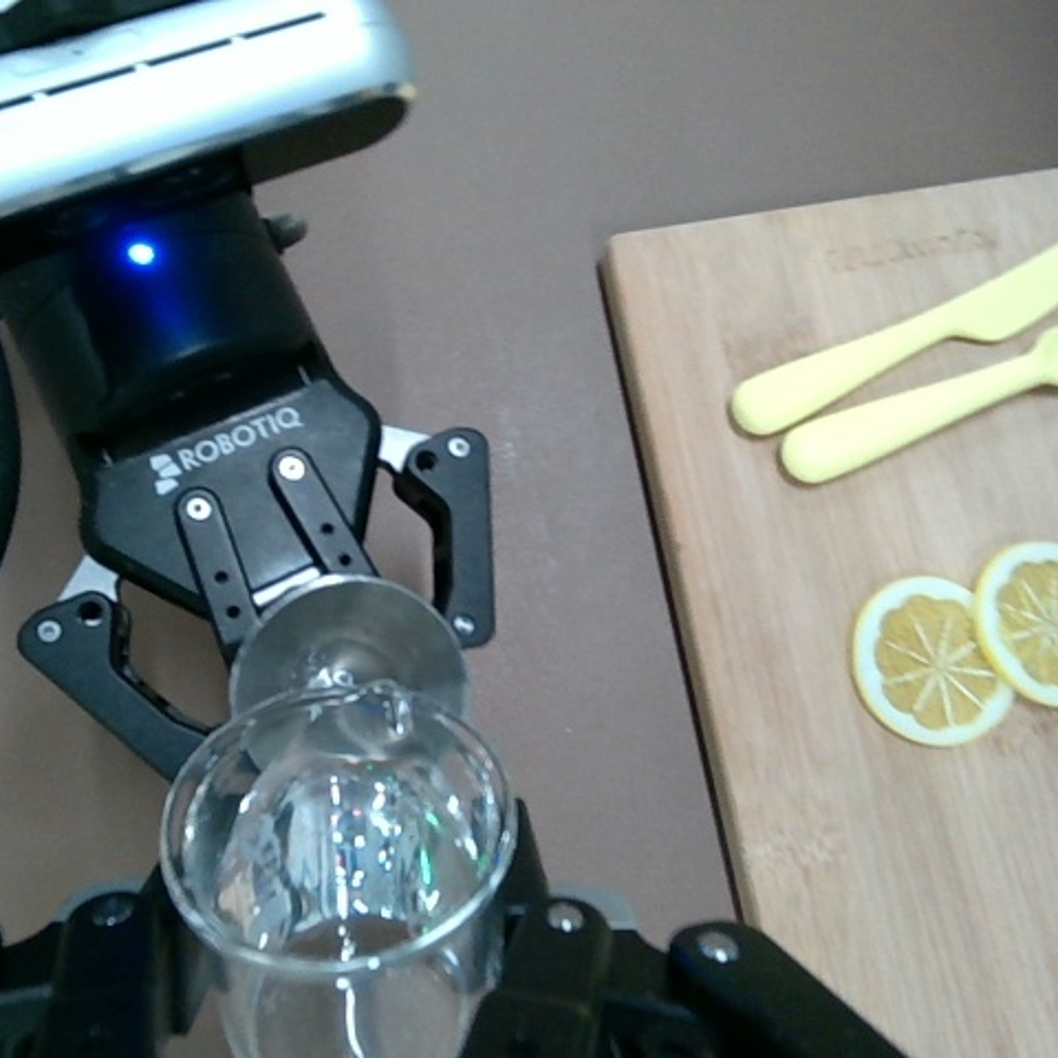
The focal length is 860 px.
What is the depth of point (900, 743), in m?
0.30
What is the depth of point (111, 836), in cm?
30.7
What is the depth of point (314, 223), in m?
0.35
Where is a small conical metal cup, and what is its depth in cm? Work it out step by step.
Pixel: (355, 655)
Edge pixels: (241, 644), (462, 646)
Apparent size = √((462 − 241)² + (646 − 644)²) = 221 px
Real size ≈ 4.4 cm
Depth = focal length × real size ÷ apparent size = 860 × 4.4 ÷ 221 = 17.1 cm
